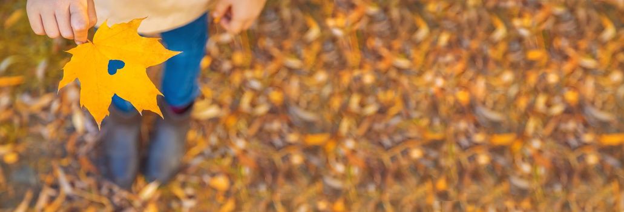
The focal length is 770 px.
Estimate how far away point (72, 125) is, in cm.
168.0
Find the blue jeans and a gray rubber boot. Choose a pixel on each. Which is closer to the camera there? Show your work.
Blue jeans: at (180, 65), depth ≈ 137.2 cm
Gray rubber boot: at (121, 146), depth ≈ 160.6 cm
Comparison: 137.2 < 160.6
Closer to the camera: blue jeans
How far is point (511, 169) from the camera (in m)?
1.789
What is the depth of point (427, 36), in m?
1.924
